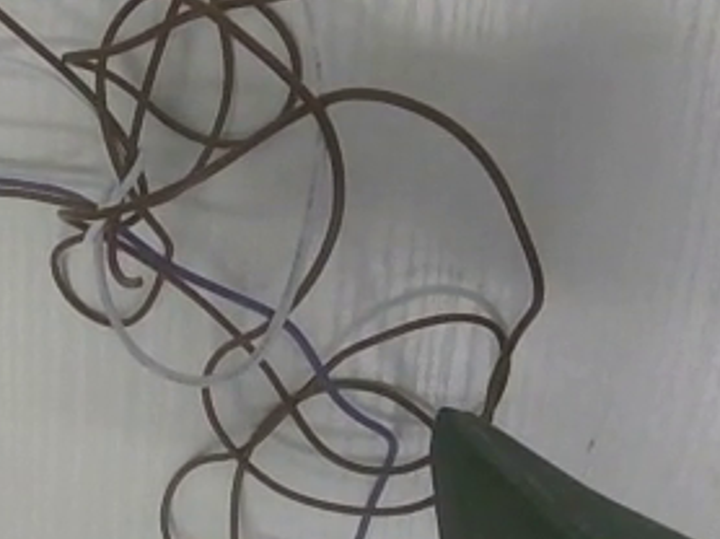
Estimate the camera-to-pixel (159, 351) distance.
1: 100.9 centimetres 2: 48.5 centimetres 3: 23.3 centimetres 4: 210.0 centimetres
3

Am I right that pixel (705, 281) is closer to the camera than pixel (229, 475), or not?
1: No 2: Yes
2

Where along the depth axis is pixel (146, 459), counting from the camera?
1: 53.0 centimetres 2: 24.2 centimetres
2

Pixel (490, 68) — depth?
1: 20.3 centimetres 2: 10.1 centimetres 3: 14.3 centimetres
1

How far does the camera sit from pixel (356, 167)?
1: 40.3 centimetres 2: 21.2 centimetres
2

